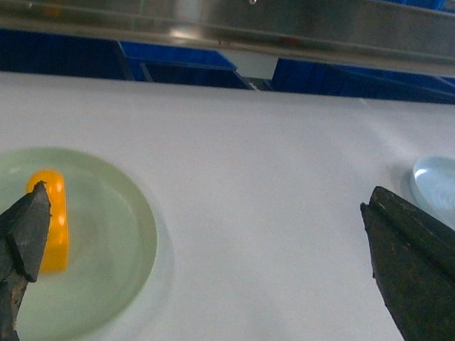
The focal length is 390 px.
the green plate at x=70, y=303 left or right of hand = Left.
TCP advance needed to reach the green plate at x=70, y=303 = 9.6 cm.
